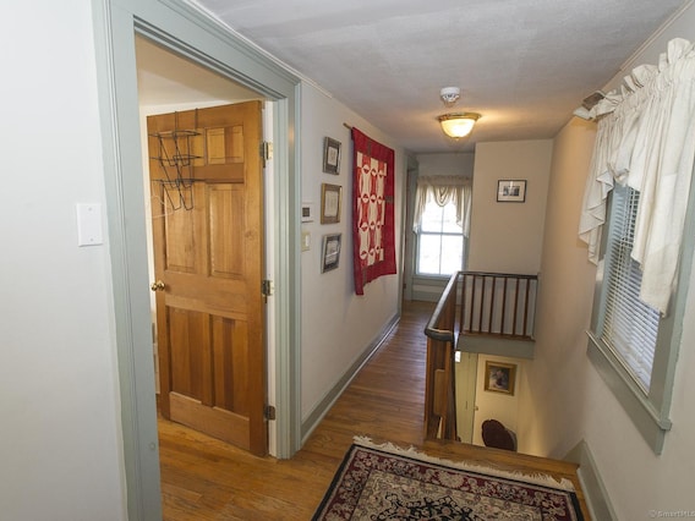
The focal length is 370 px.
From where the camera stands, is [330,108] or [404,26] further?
[330,108]

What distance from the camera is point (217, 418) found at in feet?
8.14

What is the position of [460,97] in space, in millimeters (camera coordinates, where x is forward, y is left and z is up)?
(2562, -798, 1149)

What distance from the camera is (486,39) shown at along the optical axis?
65.6 inches

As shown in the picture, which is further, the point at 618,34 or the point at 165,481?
the point at 165,481

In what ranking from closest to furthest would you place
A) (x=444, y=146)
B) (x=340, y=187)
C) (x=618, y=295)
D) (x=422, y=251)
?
(x=618, y=295) < (x=340, y=187) < (x=444, y=146) < (x=422, y=251)

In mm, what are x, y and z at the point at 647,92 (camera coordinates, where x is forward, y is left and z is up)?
(1455, -1208, 676)

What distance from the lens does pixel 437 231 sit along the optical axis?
6.46 metres

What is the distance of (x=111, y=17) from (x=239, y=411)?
84.5 inches

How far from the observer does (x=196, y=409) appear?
101 inches

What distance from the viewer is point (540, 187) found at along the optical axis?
4425 millimetres

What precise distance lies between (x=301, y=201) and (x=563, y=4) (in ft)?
5.10

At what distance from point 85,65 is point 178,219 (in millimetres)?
1448

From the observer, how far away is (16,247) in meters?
0.93

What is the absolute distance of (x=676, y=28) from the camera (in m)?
1.41

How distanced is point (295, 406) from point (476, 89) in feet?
7.84

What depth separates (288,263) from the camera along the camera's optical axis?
7.20 feet

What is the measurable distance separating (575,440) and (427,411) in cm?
98

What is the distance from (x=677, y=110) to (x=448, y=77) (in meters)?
1.22

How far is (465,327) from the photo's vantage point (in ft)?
15.7

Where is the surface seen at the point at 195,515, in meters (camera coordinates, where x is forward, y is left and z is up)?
(1.91, 0.79, -1.33)

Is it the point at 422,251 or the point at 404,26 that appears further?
the point at 422,251

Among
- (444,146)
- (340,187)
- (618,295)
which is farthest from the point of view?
(444,146)
